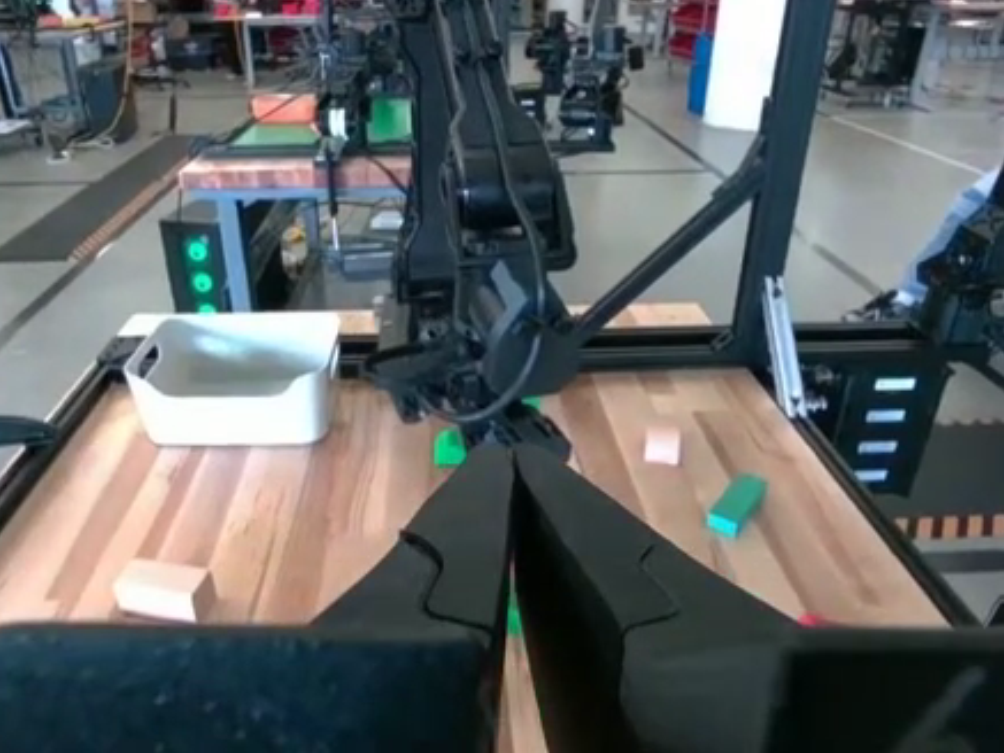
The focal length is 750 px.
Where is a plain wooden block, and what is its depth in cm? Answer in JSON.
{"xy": [164, 588], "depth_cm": 52.4}
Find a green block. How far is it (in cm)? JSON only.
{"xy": [736, 506], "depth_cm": 61.9}
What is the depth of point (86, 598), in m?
0.55
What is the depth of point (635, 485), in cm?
66.4
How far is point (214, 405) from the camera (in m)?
0.71
